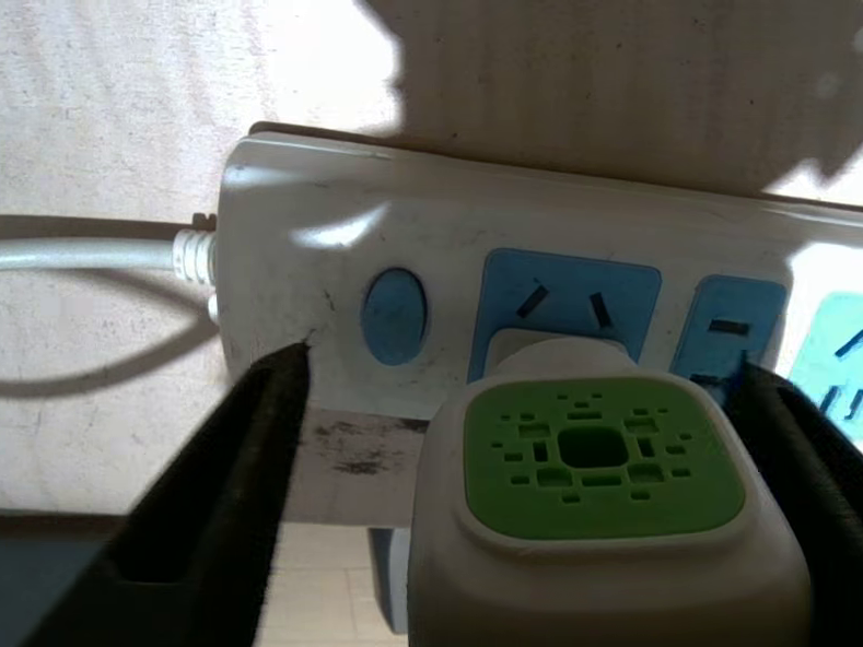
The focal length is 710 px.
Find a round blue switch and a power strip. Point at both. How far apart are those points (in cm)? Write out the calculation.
Round blue switch: at (395, 302), depth: about 14.0 cm
Power strip: at (399, 253), depth: about 13.7 cm
Gap across the image: about 0.9 cm
Depth gap = 14.0 - 13.7 = 0.3 cm
Distance = sqrt(gap across the image^2 + depth gap^2) = sqrt(0.9^2 + 0.3^2) = 0.9 cm
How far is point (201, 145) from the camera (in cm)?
15.4
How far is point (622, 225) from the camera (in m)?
0.13
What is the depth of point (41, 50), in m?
0.14
